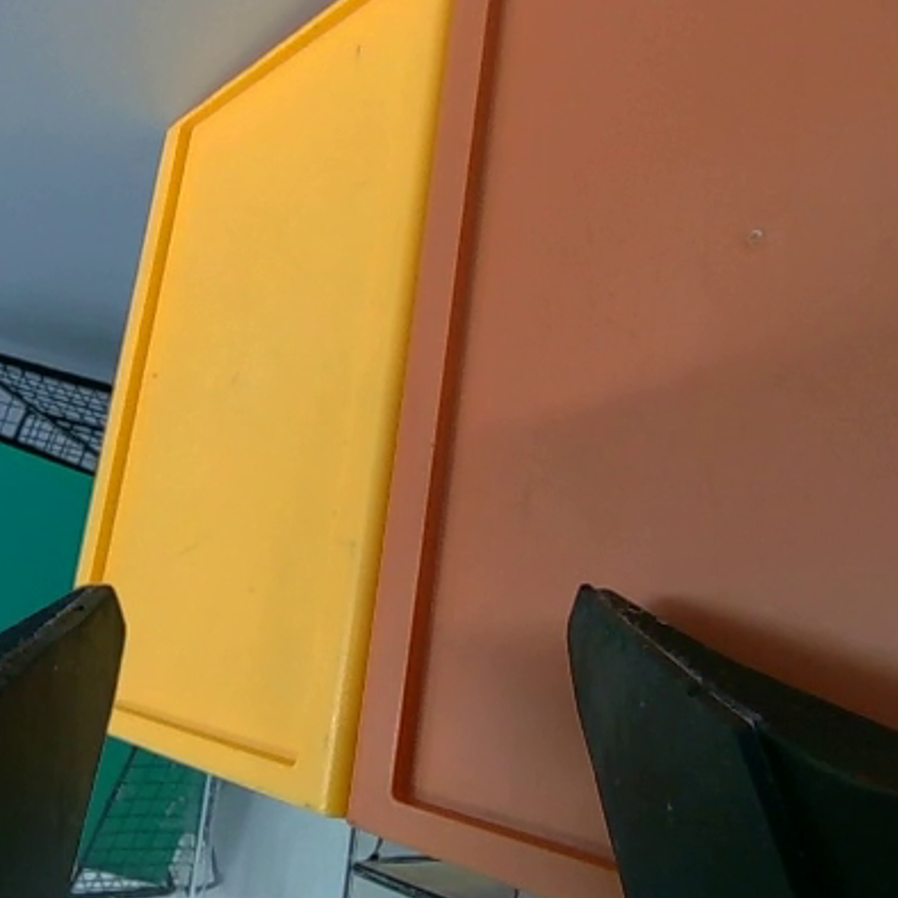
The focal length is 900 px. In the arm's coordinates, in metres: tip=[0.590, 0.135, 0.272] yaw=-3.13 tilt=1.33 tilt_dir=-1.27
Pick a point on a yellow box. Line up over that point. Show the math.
Yellow box: pixel (270, 438)
Spot straight below the gripper: (504, 630)
Offset right in the image ≈ -0.080 m
Offset up in the image ≈ 0.066 m
Image right, in the arm's axes = (cos(yaw), sin(yaw)) = (cos(-3.13), sin(-3.13)) = (-1.000, -0.012)
Image up, in the arm's axes = (-sin(yaw), cos(yaw)) = (0.012, -1.000)
Move = offset right * image right + offset up * image up = -0.080 * (-1.000, -0.012) + 0.066 * (0.012, -1.000) = (0.081, -0.065) m
Target = tip + move = (0.590, 0.135) + (0.081, -0.065) = (0.671, 0.070) m
Length of the move = sqrt(0.081^2 + (-0.065)^2) = 0.104 m
Lined up before the move (within 0.02 m)? 0.104 >= 0.02, so no
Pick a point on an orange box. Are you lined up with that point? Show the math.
Orange box: pixel (762, 276)
Spot straight below the gripper: (504, 630)
Offset right in the image ≈ 0.060 m
Offset up in the image ≈ 0.051 m
Image right, in the arm's axes = (cos(yaw), sin(yaw)) = (cos(-3.13), sin(-3.13)) = (-1.000, -0.012)
Image up, in the arm's axes = (-sin(yaw), cos(yaw)) = (0.012, -1.000)
Move = offset right * image right + offset up * image up = 0.060 * (-1.000, -0.012) + 0.051 * (0.012, -1.000) = (-0.059, -0.052) m
Target = tip + move = (0.590, 0.135) + (-0.059, -0.052) = (0.531, 0.083) m
Length of the move = sqrt((-0.059)^2 + (-0.052)^2) = 0.079 m
Lined up (within 0.02 m)? 0.079 >= 0.02, so no
